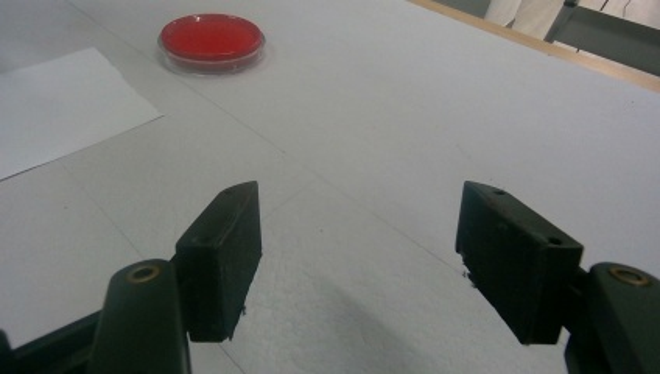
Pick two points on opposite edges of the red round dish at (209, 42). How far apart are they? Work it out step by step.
Real size: about 7.3 cm
Edges: (161, 42), (262, 42)
Size in pixels = 262 - 161 = 101 px
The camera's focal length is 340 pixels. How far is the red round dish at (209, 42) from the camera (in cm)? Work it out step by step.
Depth = focal length * real size / size in pixels = 340 * 7.3 / 101 = 24.6 cm
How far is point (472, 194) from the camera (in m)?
0.088
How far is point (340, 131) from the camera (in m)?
0.219
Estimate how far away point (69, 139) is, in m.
0.189
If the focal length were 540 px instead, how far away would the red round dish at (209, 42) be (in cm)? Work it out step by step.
Depth = focal length * real size / size in pixels = 540 * 7.3 / 101 = 39.0 cm
